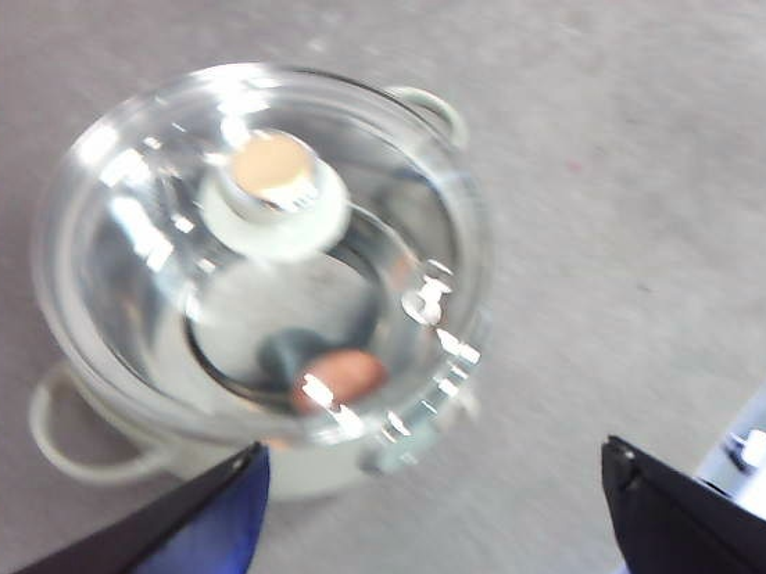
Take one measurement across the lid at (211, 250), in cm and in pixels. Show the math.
Real size: about 23.6 cm
Edge pixels: (37, 242), (486, 264)
Size in the image = sqrt((486 - 37)^2 + (264 - 242)^2) = 450 px
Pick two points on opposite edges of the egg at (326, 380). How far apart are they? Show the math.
Real size: about 5.8 cm
Edge pixels: (290, 393), (380, 363)
Size in the image = sqrt((380 - 290)^2 + (393 - 363)^2) = 95 px
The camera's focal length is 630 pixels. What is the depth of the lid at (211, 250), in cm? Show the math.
Distance from the camera = focal length * real size / size in the image = 630 * 23.6 / 450 = 33.0 cm
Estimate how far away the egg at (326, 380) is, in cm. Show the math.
Distance from the camera = focal length * real size / size in the image = 630 * 5.8 / 95 = 38.5 cm
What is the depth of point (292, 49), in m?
0.586
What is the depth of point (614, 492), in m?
0.126
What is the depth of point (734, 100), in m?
0.650
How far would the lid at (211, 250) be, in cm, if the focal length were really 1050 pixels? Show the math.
Distance from the camera = focal length * real size / size in the image = 1050 * 23.6 / 450 = 55.1 cm
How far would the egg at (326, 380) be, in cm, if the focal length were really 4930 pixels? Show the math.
Distance from the camera = focal length * real size / size in the image = 4930 * 5.8 / 95 = 301.0 cm
